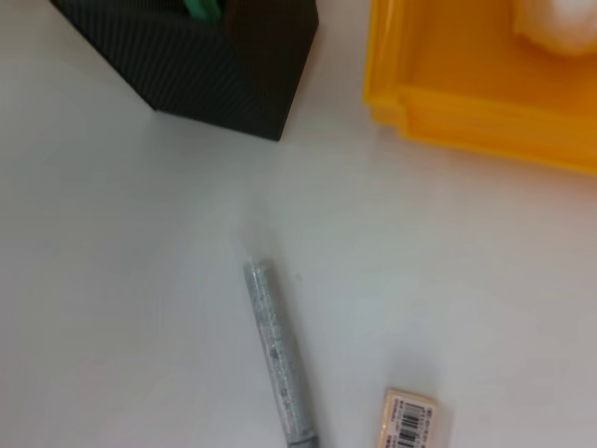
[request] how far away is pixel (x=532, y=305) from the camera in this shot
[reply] 25.0 cm.
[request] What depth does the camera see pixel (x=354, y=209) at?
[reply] 27.1 cm.
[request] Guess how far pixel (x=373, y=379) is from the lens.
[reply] 25.1 cm.
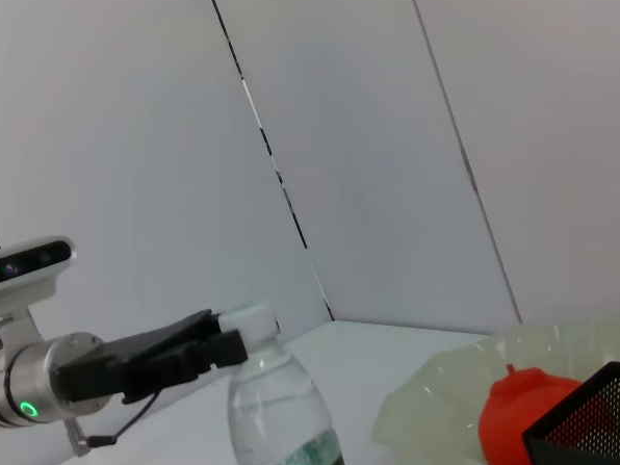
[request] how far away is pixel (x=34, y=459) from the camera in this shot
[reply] 84.0 cm.
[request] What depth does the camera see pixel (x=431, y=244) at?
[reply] 75.6 cm.
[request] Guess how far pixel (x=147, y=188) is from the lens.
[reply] 91.7 cm.
